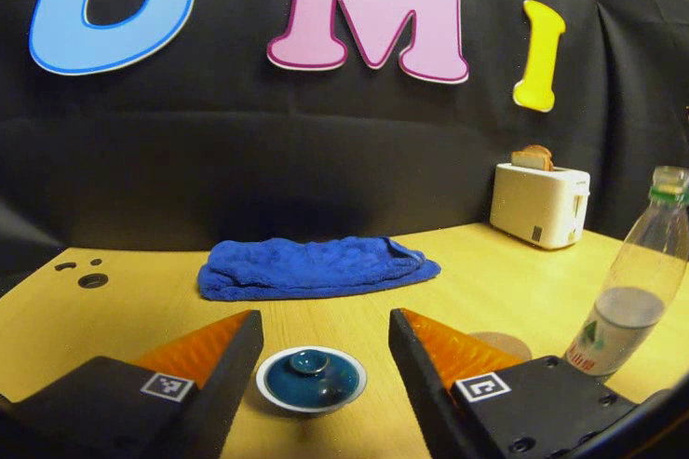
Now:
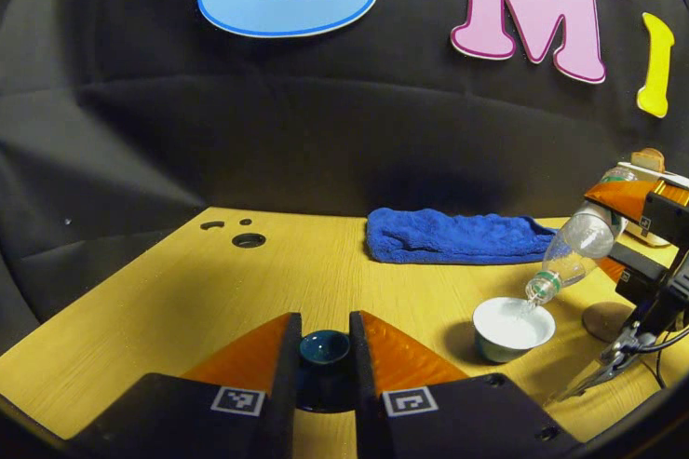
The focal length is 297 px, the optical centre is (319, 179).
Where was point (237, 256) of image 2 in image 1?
[80, 297]
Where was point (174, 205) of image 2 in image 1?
[35, 246]
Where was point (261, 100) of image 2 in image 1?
[84, 138]
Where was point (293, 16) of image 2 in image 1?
[104, 48]
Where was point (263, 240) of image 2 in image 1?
[105, 280]
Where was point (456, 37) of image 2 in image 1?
[273, 50]
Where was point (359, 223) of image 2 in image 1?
[202, 259]
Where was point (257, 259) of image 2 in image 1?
[96, 300]
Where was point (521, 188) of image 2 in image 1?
[376, 206]
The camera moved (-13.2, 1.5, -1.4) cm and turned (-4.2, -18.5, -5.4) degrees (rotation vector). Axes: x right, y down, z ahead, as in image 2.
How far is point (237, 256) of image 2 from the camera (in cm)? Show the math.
Same point in image 1: (80, 297)
Lens distortion: too large to triangulate
Depth ≈ 41.8 cm
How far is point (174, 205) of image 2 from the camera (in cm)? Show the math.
Same point in image 1: (35, 246)
Lens distortion: too large to triangulate
Depth ≈ 58.7 cm
